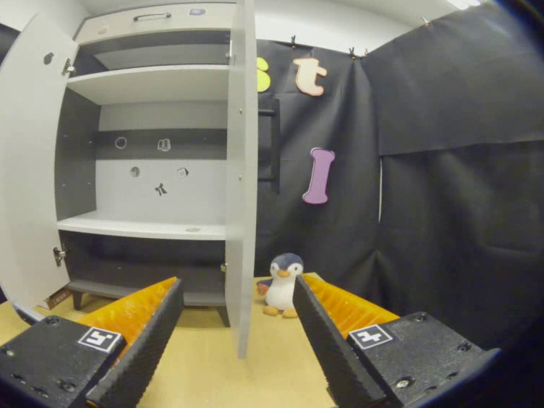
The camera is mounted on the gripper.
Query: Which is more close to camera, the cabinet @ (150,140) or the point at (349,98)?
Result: the cabinet @ (150,140)
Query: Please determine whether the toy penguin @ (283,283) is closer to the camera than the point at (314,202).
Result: yep
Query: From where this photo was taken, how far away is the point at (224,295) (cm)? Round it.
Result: 64 cm
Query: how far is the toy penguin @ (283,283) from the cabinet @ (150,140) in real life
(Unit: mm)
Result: 744 mm
